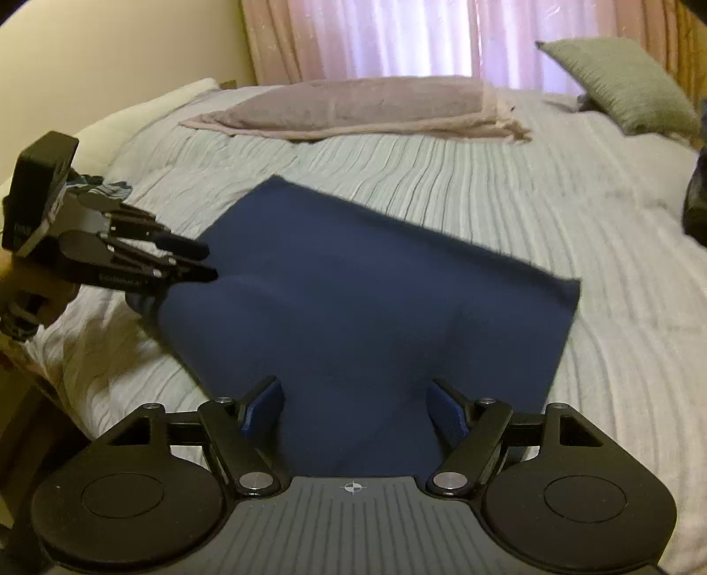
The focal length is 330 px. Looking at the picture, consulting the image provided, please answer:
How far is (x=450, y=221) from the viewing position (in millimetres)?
344

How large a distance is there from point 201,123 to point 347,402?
76.7 centimetres

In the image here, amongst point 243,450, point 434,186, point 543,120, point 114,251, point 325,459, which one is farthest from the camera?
point 543,120

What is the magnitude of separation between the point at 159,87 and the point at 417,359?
5.832ft

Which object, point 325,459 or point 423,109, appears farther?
point 423,109

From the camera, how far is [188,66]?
1265 mm

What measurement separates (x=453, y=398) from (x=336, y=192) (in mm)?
385

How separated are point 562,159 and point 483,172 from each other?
16.3cm

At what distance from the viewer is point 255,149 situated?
1.980 ft

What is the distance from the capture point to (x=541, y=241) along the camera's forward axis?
0.964 ft

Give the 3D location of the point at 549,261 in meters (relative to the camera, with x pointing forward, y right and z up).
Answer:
(0.271, 0.191, 0.046)

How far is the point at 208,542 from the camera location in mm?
41

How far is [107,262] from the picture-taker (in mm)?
191

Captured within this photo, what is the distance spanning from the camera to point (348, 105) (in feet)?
1.891

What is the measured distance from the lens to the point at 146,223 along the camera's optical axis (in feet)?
0.847

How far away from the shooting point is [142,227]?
10.06 inches

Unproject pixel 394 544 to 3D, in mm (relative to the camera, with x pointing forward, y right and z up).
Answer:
(43, 8, -37)

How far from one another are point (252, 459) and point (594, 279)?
0.312 metres

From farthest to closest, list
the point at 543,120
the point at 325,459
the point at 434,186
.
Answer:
1. the point at 543,120
2. the point at 434,186
3. the point at 325,459

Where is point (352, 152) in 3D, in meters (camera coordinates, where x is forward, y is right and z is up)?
(0.537, 0.011, 0.275)

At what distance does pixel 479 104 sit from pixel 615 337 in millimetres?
464

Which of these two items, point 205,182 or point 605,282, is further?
point 205,182
